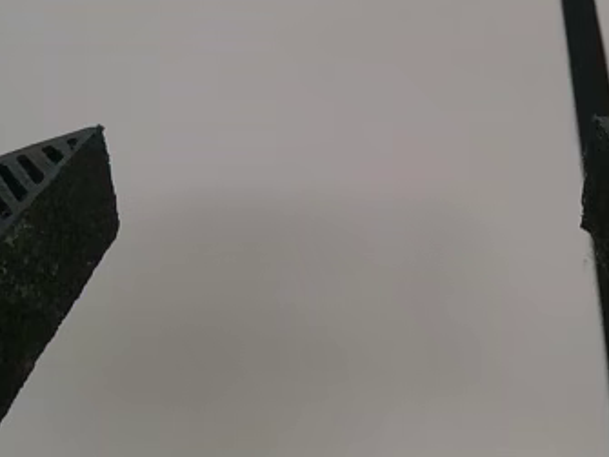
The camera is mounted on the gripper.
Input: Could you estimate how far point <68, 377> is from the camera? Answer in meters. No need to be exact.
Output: 0.37
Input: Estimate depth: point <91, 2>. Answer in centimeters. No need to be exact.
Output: 55
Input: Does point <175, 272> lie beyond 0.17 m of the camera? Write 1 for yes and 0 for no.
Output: 1
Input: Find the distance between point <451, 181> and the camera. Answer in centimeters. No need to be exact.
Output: 40
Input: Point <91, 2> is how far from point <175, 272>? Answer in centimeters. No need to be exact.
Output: 27
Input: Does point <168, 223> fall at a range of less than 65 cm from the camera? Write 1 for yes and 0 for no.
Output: 1
